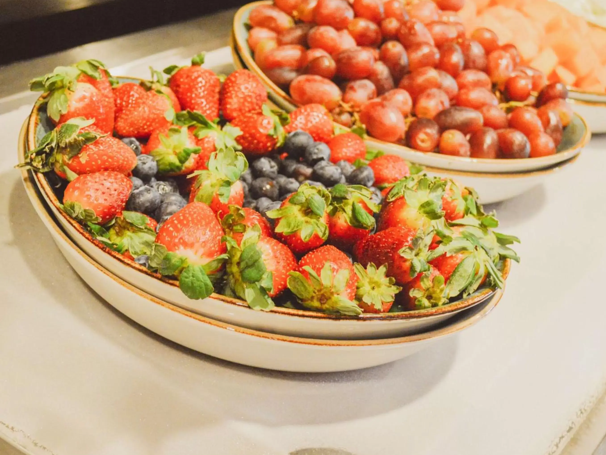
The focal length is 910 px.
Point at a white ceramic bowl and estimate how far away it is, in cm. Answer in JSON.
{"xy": [237, 335], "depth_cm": 47.7}
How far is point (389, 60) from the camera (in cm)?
72.4
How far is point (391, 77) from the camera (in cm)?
71.8
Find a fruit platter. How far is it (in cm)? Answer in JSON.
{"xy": [257, 209], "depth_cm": 52.5}
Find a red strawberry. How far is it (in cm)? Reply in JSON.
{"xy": [258, 267], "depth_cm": 46.0}
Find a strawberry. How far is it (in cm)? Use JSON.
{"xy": [81, 151], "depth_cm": 50.8}
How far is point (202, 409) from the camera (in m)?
0.494
